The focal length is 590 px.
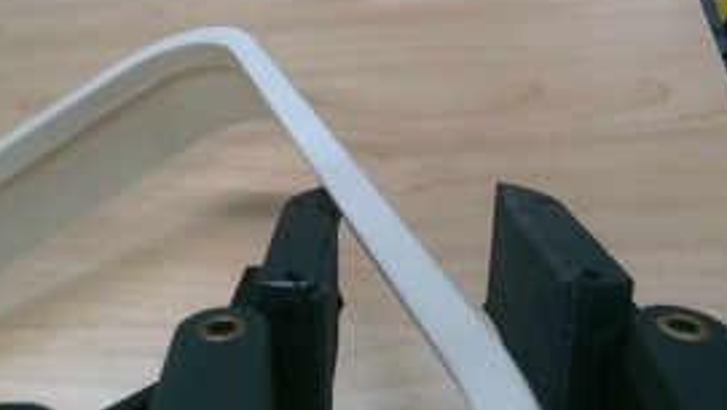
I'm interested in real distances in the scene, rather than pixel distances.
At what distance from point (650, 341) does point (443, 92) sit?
0.522ft

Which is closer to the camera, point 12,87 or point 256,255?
point 256,255

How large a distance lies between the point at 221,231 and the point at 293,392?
0.12m

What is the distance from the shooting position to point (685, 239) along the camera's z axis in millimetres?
167

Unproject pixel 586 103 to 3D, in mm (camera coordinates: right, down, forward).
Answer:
(77, -35, 201)

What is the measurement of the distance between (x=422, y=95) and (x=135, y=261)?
0.379 feet

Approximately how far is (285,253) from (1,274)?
16.0cm

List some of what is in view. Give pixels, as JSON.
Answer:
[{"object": "band", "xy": [403, 263]}]

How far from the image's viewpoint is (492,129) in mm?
200

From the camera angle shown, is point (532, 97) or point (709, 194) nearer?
point (709, 194)

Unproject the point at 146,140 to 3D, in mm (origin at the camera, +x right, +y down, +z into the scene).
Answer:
(-67, -20, 180)

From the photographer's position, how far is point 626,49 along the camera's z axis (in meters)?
0.21

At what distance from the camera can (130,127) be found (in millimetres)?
178

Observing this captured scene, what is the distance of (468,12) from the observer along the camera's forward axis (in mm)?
237

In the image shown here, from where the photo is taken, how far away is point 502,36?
227 millimetres

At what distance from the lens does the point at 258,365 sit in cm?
6.2

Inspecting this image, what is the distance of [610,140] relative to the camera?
0.19m
